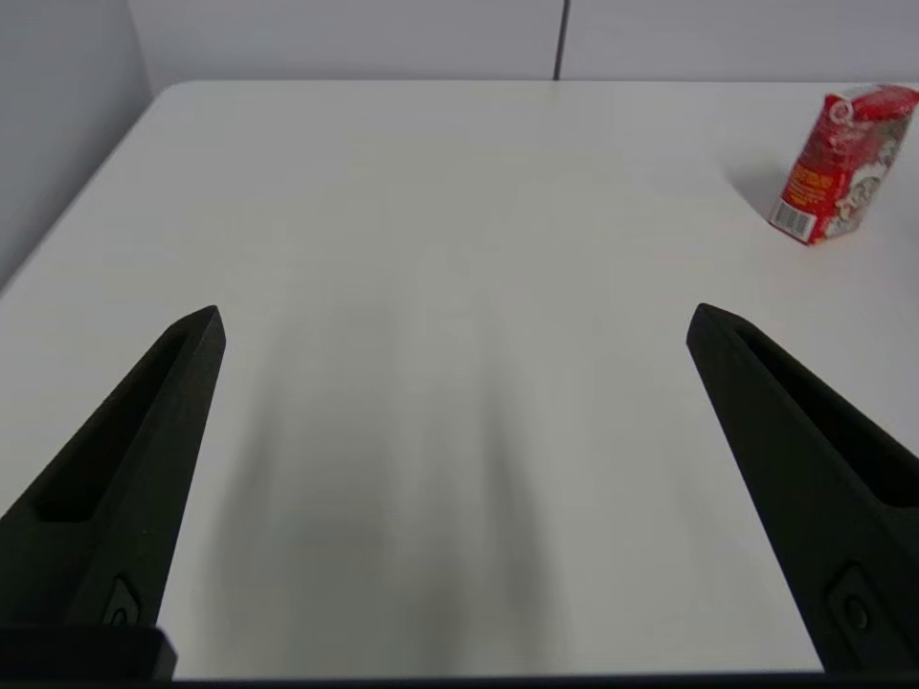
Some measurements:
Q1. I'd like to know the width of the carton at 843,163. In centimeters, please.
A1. 5.4 centimeters

